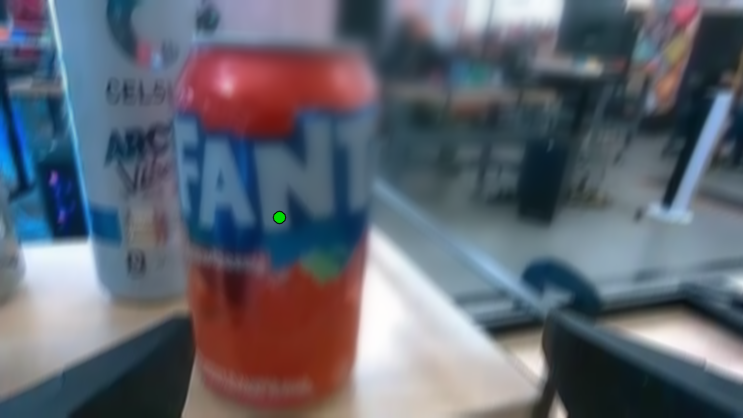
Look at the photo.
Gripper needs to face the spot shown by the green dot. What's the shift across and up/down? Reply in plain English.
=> Aligning the claw with the spot shown by the green dot in the tool frame takes 2.3 cm to the left and 2.2 cm up.
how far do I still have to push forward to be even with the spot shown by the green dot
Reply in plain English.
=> The axial distance from the jaws to the spot shown by the green dot is 2.8 cm.
